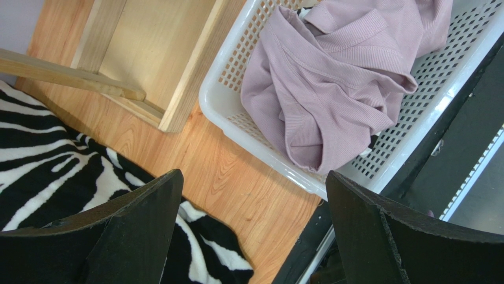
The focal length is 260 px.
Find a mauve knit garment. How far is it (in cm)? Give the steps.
Pixel: (328, 79)
Opposite edges: (269, 18), (401, 99)
Size in the image = √((401 − 269)² + (99 − 18)²) = 155 px
Real size ≈ 18.6 cm
Distance = focal length × real size / size in the image = 260 × 18.6 / 155 = 31.2 cm
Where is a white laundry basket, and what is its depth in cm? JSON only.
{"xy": [443, 69], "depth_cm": 30.3}
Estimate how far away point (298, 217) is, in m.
0.428
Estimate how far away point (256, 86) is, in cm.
34.7
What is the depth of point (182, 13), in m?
0.464
